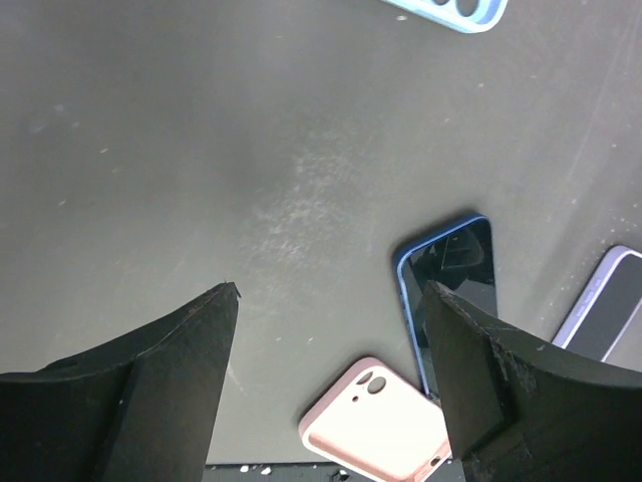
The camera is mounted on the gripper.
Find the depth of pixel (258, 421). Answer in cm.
25.4
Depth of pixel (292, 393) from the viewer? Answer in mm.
256
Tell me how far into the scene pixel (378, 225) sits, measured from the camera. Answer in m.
0.231
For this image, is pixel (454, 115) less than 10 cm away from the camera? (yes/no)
No
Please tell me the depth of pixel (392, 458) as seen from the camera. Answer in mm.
326
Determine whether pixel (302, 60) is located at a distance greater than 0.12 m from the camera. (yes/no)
Yes
